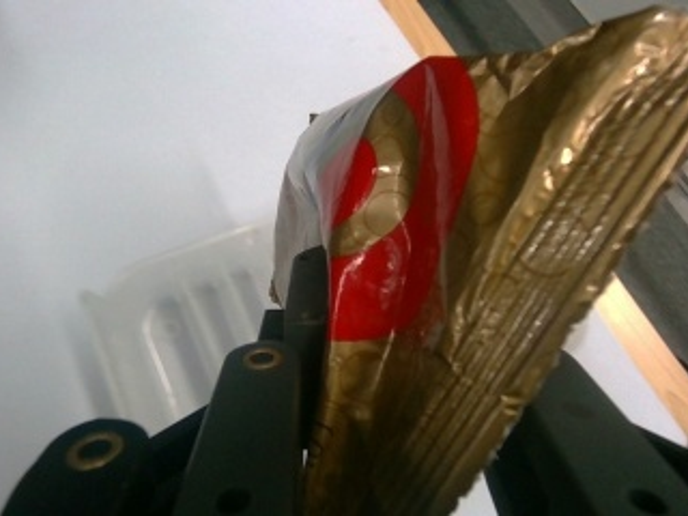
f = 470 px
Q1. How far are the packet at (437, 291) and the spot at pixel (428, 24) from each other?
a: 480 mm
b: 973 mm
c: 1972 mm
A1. a

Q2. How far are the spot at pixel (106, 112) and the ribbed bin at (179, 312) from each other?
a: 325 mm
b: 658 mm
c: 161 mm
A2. c

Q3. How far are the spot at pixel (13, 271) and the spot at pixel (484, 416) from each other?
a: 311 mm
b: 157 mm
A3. a

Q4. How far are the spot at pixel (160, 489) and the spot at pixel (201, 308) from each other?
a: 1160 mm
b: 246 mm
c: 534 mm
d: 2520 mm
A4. b

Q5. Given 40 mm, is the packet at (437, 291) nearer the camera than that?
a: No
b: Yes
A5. a

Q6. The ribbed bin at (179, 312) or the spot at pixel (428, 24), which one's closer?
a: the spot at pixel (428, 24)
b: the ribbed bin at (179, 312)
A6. b

